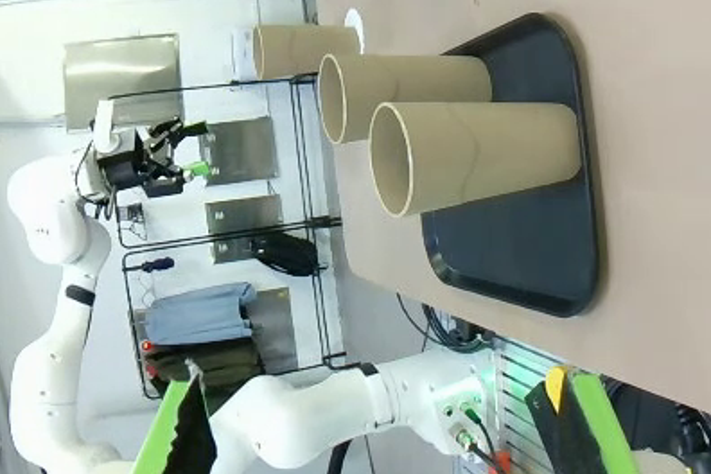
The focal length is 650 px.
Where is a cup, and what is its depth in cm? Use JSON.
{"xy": [356, 85], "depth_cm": 57.0}
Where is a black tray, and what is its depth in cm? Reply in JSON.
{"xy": [519, 248], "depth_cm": 62.4}
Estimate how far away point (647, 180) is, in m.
0.444
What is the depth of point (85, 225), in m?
0.935
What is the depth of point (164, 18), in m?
4.166
